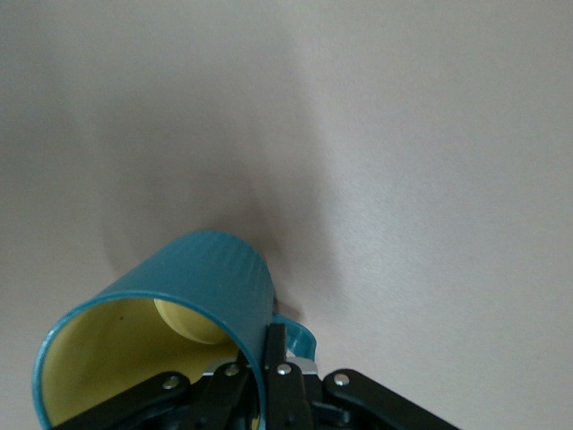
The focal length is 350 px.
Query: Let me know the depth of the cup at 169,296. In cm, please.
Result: 11.4
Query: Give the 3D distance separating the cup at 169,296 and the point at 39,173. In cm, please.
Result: 15.8
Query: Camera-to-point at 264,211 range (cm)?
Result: 21.0
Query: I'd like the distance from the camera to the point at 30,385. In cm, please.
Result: 22.6
